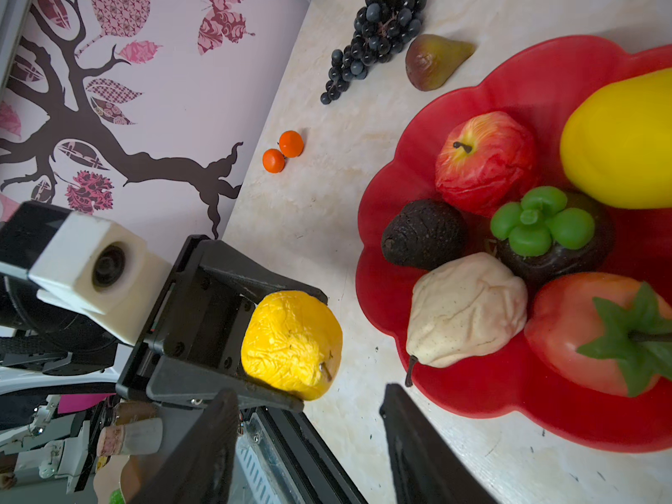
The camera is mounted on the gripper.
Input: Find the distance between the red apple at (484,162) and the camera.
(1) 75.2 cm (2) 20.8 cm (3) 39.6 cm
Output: (2)
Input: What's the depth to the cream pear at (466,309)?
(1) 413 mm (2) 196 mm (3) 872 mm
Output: (2)
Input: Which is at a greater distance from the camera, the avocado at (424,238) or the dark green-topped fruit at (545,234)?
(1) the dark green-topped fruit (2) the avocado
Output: (2)
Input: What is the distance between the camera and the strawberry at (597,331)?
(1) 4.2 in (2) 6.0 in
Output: (2)
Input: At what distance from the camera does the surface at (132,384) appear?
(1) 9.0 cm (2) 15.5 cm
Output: (2)
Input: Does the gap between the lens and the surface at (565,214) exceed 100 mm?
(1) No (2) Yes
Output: (2)
